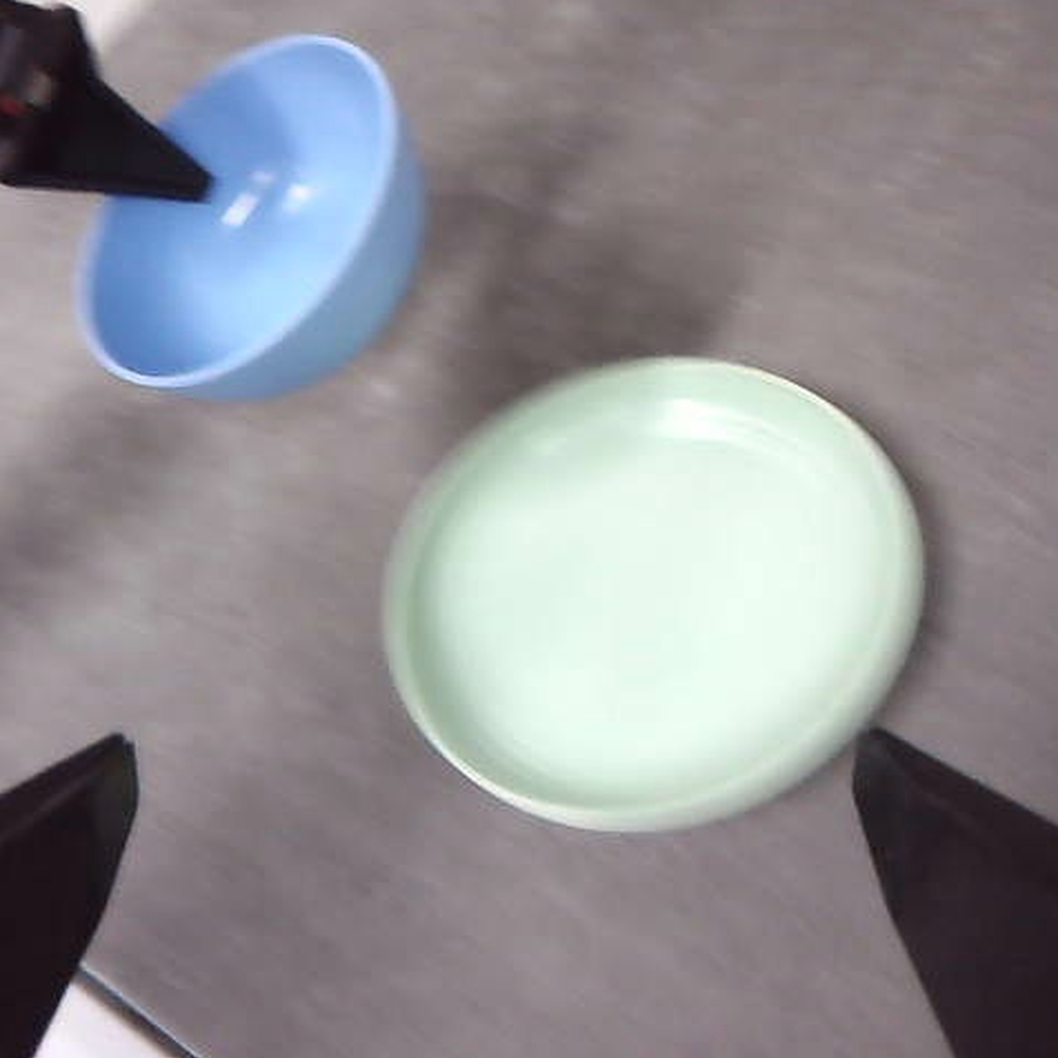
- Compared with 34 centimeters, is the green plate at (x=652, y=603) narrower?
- Yes.
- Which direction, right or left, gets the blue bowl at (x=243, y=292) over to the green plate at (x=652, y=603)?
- Right.
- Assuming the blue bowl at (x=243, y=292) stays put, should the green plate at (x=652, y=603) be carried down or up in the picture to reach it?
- Up.
